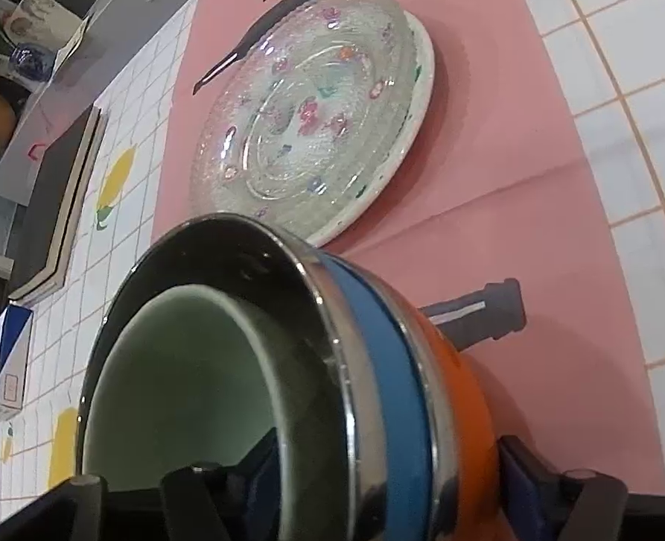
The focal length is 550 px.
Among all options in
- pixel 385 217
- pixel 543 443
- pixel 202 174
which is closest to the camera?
pixel 543 443

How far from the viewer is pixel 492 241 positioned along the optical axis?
7.86 inches

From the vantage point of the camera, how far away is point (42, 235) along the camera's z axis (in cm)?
55.0

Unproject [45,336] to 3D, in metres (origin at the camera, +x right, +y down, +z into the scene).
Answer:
(-0.297, 0.061, 0.518)

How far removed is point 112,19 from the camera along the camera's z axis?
1482 mm

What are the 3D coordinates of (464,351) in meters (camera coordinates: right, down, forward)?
(0.046, 0.028, 0.192)

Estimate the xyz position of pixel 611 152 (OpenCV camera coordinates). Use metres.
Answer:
(0.096, -0.043, 0.176)

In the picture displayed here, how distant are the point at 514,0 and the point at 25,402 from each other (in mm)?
569

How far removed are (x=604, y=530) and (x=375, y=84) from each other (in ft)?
0.726

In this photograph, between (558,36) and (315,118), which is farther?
(315,118)

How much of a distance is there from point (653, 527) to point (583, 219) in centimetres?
12.3

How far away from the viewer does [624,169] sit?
17.1cm

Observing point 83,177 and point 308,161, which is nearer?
point 308,161

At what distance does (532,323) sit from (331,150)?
128mm

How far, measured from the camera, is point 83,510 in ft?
0.247

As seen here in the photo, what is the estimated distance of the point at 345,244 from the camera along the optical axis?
24.7cm

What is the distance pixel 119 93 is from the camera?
1.977ft

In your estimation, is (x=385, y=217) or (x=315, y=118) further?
(x=315, y=118)

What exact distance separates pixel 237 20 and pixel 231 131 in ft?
0.556

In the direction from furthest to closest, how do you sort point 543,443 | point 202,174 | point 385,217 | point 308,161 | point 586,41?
point 202,174 > point 308,161 > point 385,217 > point 586,41 > point 543,443

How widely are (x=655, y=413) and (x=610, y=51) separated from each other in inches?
5.47

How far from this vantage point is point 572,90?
0.639 ft

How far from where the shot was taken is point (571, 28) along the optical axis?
0.204 meters
